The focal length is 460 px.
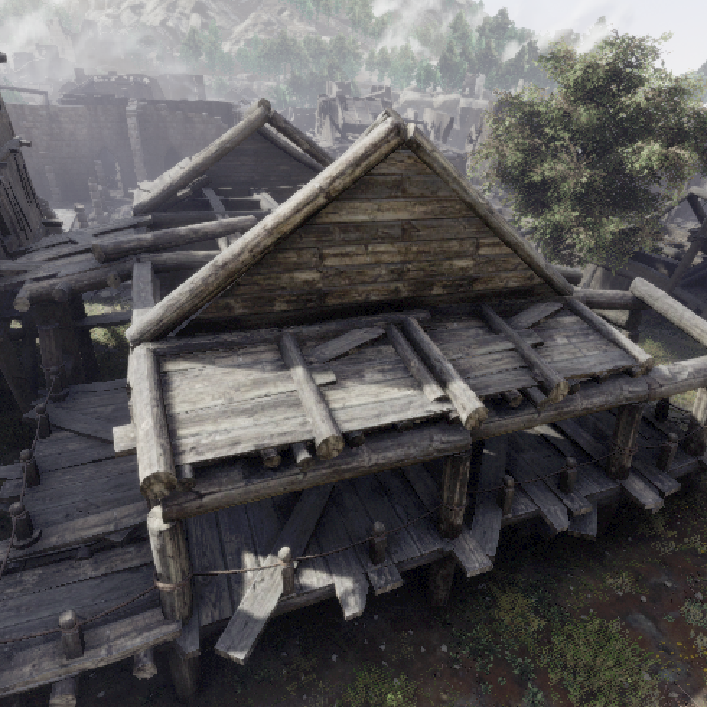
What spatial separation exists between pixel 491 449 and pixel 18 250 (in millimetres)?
13503

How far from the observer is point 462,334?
340 inches

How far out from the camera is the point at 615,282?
24993 mm

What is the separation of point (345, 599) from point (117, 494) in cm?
470

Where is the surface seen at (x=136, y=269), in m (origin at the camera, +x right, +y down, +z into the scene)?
(-4.78, -1.82, 10.28)

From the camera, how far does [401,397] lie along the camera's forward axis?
7.04 metres

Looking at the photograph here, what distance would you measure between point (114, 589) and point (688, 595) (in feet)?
34.4

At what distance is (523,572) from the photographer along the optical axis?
9382 millimetres

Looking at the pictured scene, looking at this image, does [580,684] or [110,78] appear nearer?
[580,684]

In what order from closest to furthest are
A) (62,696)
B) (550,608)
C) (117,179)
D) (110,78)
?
(62,696), (550,608), (117,179), (110,78)

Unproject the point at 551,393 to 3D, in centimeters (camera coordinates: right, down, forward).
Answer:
(332, 68, 771)

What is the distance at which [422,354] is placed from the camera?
7814mm

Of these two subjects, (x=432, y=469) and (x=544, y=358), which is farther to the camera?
(x=432, y=469)

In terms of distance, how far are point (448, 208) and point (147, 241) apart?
7.19m

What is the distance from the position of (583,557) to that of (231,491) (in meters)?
7.78

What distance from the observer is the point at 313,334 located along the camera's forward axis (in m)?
7.87

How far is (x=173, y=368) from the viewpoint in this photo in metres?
6.90

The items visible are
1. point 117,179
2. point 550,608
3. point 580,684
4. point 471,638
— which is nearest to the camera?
point 580,684

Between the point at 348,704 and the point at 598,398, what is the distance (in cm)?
672

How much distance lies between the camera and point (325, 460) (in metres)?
6.39

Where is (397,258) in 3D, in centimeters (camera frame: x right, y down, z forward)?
(77, -162, 820)

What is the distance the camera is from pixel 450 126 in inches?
3083
